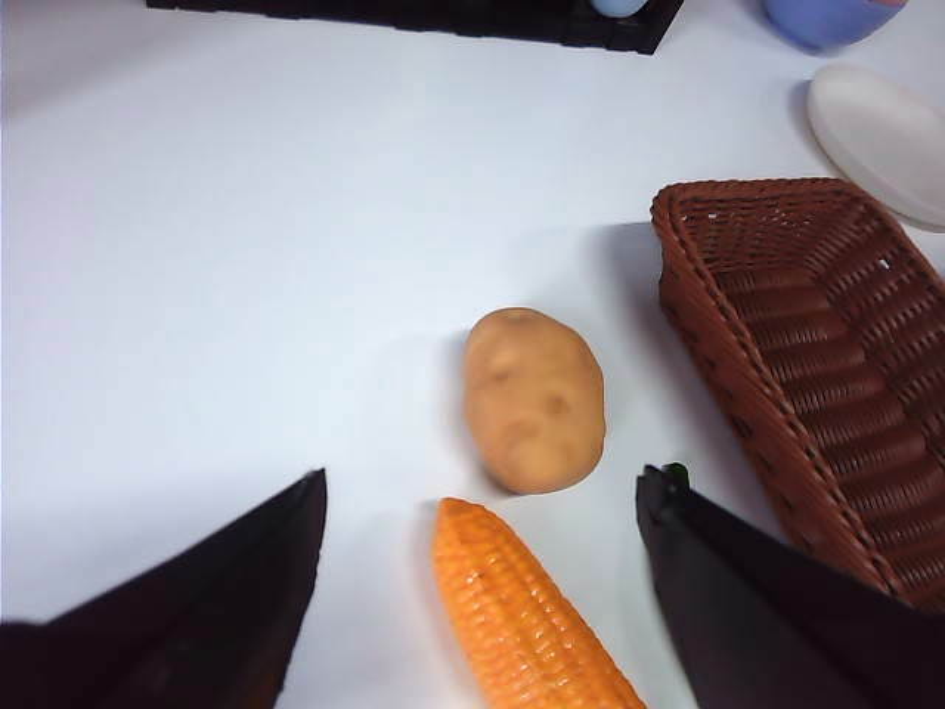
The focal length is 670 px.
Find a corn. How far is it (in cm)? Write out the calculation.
Position in the image: (524, 622)
Edge pixels: (465, 659), (560, 591)
Apparent size = sqrt((560 - 465)^2 + (659 - 591)^2) = 117 px
Actual size ≈ 4.2 cm
Depth = focal length * actual size / apparent size = 670 * 4.2 / 117 = 24.1 cm
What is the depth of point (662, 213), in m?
0.363
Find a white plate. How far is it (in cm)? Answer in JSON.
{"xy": [886, 141], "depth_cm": 64.4}
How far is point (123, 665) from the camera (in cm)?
6.9
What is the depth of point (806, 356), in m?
0.408
